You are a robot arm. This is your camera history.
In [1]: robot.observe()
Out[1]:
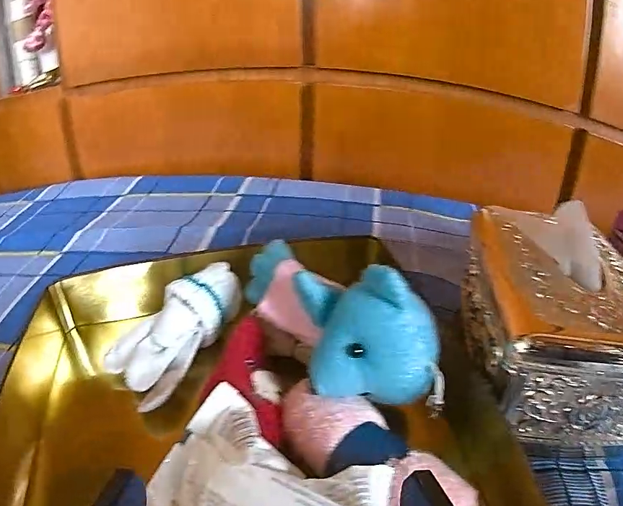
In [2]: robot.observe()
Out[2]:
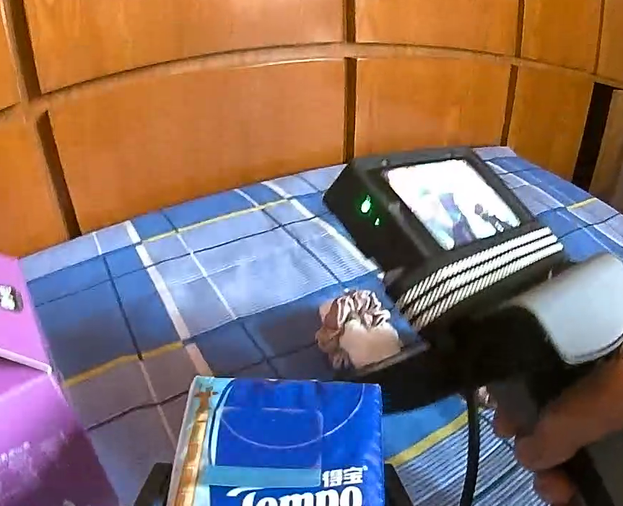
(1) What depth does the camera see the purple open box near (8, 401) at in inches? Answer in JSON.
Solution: {"value_in": 4.9}
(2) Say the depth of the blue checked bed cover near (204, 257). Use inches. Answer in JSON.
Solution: {"value_in": 16.1}
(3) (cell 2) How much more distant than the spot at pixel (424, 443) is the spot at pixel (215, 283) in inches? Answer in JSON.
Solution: {"value_in": 5.0}
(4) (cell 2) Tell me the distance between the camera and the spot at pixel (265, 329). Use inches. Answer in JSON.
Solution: {"value_in": 13.0}
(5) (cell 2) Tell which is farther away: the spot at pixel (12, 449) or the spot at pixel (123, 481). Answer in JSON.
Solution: {"value": "spot at pixel (123, 481)"}
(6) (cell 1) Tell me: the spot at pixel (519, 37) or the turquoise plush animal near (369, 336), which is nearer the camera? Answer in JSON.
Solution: {"value": "turquoise plush animal near (369, 336)"}
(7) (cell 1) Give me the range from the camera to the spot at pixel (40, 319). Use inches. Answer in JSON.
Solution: {"value_in": 11.4}
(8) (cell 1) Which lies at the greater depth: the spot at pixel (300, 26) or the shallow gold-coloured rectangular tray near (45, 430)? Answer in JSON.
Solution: {"value": "spot at pixel (300, 26)"}
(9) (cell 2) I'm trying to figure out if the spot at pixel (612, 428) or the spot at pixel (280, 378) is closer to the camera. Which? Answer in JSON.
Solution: {"value": "spot at pixel (612, 428)"}
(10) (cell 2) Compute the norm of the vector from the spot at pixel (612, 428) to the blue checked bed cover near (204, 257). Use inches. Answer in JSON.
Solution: {"value_in": 14.1}
